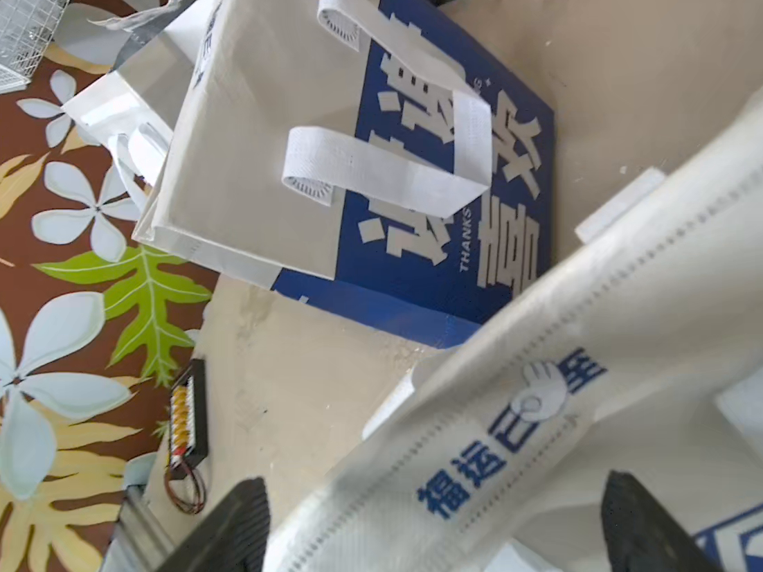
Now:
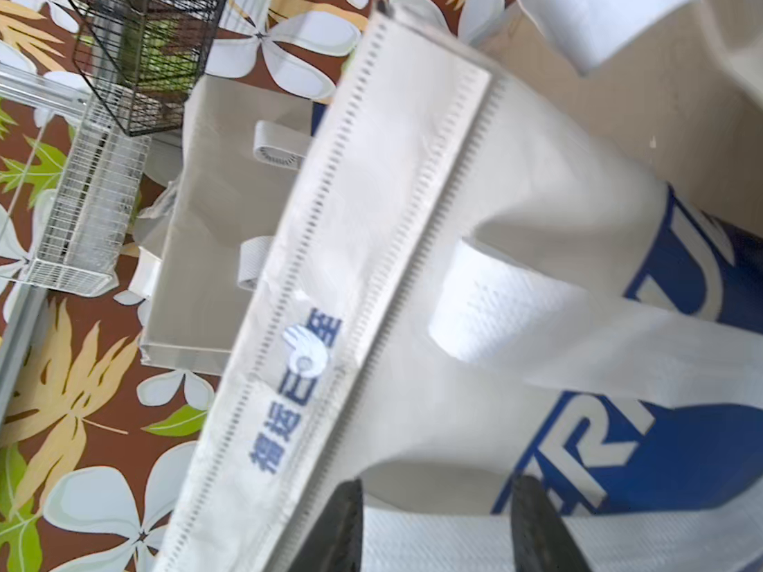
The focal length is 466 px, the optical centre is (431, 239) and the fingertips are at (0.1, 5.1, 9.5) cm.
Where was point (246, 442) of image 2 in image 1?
[418, 476]
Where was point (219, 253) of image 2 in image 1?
[262, 131]
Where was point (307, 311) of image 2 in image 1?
[570, 350]
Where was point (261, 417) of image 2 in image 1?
[450, 453]
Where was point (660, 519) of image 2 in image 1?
out of view
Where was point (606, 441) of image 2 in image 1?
out of view
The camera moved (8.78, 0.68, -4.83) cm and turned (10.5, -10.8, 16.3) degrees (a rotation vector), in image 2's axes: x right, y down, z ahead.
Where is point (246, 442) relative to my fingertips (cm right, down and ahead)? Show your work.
Same point in image 1: (418, 476)
Lens distortion: small
Corrected for the turn = (418, 476) rotated by (-10.5, 10.8, -16.3) degrees = (601, 584)
Shift in x = 601 - 246 = 355 px
Pixels from centre = 601 - 431 = 170 px
Depth = (focal length * move right - pixels from centre * move ahead) / shift = (466 * 8.78 - 170 * (-4.83)) / 355 = (4091.48 - (-821.1)) / 355 = 4912.58 / 355 = 13.8 cm
Right of the camera ~ -5.5 cm
Down from the camera ~ 5.6 cm
Offset = (right, down, depth) - fingertips = (-5.5, 5.6, 13.8) - (0.1, 5.1, 9.5) = (-5.6, 0.5, 4.3) cm
Between the fingers? no
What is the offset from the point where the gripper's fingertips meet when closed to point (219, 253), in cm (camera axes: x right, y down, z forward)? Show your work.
Same point in image 1: (262, 131)
Lens distortion: small
Corrected for the turn = (262, 131) rotated by (-10.5, 10.8, -16.3) degrees = (347, 257)
Shift in x = 347 - 219 = 128 px
Pixels from centre = 347 - 431 = -84 px
Depth = (focal length * move right - pixels from centre * move ahead) / shift = (466 * 8.78 - (-84) * (-4.83)) / 128 = (4091.48 - 405.72) / 128 = 3685.76 / 128 = 28.8 cm
Right of the camera = (x - centre x) * depth / focal length = (219 - 431) * 28.8 / 466 = -13.1 cm
Down from the camera = (y - centre y) * depth / focal length = (253 - 239) * 28.8 / 466 = 0.9 cm
Offset = (right, down, depth) - fingertips = (-13.1, 0.9, 28.8) - (0.1, 5.1, 9.5) = (-13.2, -4.2, 19.3) cm
Between the fingers? no
